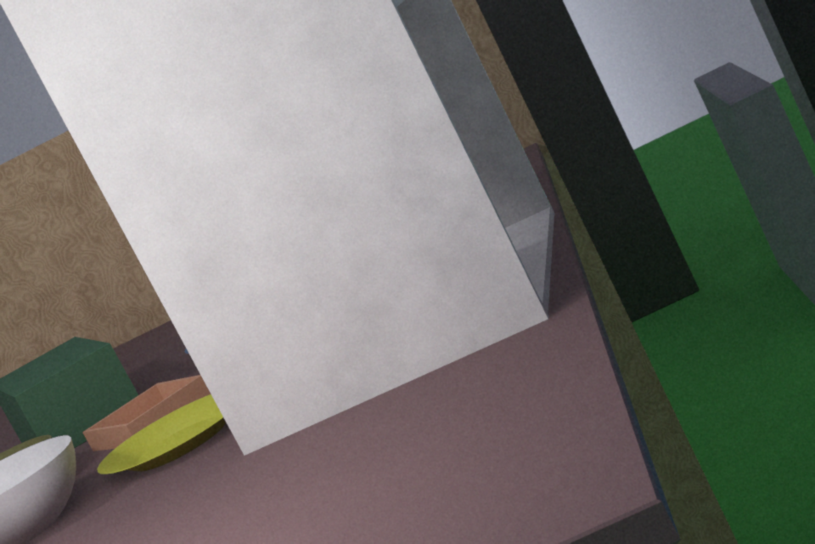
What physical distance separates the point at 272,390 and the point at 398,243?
7.18 inches

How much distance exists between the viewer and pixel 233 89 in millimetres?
1422

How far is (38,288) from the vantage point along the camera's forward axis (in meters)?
2.528

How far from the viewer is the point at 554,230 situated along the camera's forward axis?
1786 millimetres

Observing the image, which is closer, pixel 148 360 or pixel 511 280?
pixel 511 280

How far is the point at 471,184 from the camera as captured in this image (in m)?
1.422

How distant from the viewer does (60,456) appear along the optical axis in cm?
158.6

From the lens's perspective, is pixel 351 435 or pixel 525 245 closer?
pixel 351 435

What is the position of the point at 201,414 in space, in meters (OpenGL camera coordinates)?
(-0.218, -0.151, -1.724)

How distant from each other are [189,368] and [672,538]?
1.195 metres

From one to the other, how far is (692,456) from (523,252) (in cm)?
96.1

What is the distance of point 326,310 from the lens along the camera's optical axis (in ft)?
4.800

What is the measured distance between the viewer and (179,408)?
1.754 m

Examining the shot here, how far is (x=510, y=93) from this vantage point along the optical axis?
2441 millimetres

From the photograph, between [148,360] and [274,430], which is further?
[148,360]

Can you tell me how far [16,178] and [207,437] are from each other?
1001mm

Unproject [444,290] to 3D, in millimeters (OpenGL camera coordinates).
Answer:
(33, -16, -1447)
